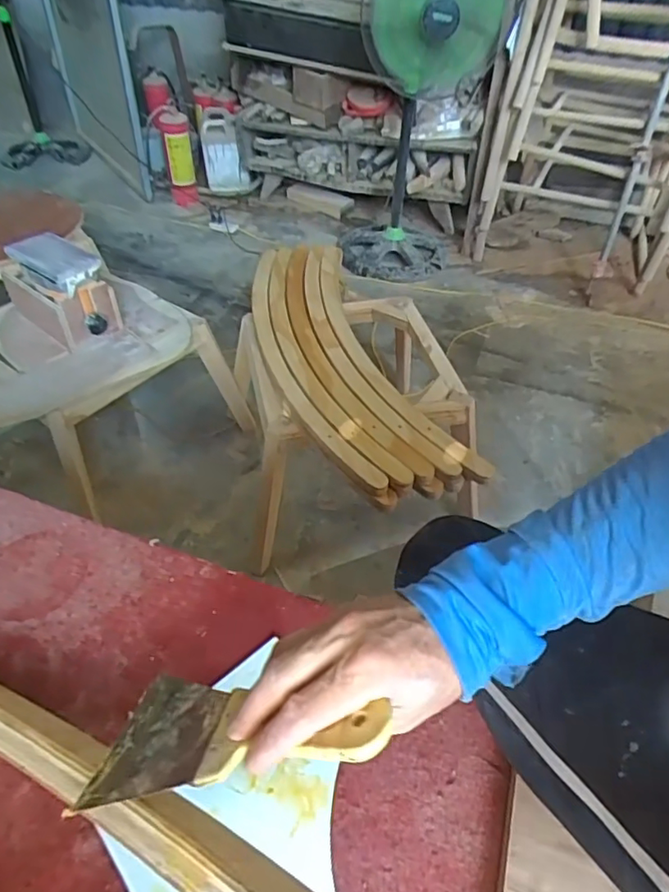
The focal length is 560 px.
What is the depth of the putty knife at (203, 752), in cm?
33.9
